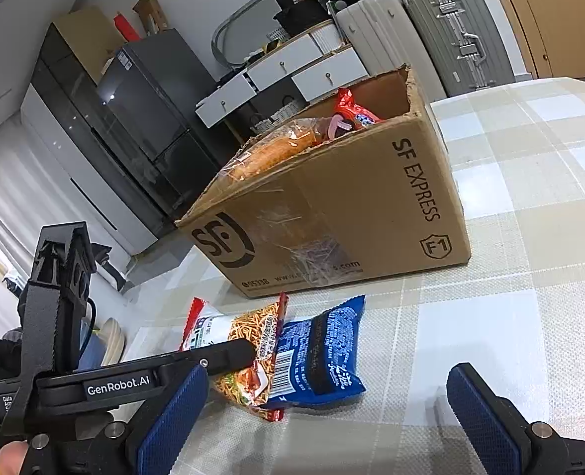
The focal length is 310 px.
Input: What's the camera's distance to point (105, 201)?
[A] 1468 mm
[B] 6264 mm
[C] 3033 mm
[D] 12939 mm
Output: C
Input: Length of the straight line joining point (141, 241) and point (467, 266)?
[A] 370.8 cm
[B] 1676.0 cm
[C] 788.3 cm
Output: A
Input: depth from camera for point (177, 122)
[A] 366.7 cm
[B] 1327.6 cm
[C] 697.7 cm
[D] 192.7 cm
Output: D
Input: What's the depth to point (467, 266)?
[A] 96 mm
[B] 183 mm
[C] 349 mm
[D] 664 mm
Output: B
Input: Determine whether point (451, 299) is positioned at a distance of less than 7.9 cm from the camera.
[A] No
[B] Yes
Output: A
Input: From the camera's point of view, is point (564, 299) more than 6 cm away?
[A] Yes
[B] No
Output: A
